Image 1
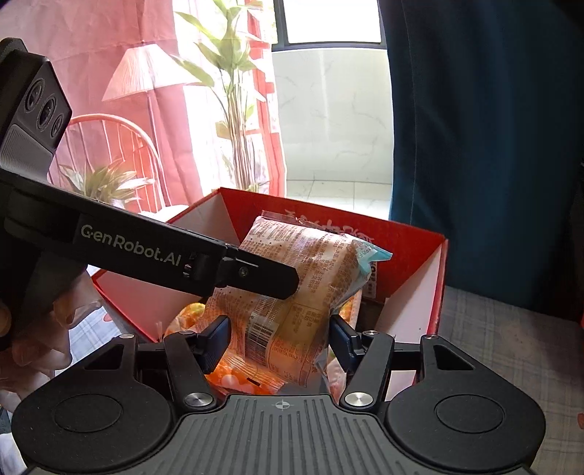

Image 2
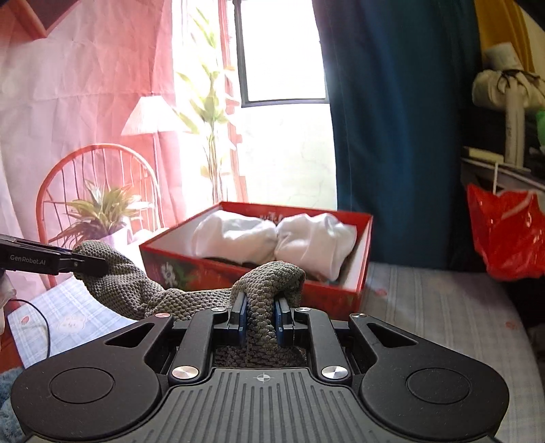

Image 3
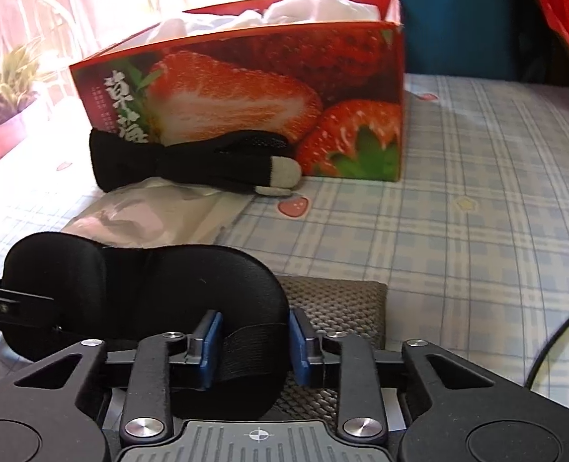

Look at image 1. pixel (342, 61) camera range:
144.2 centimetres
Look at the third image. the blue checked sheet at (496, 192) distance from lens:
26.8 centimetres
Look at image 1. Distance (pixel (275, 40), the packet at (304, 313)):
212.2 centimetres
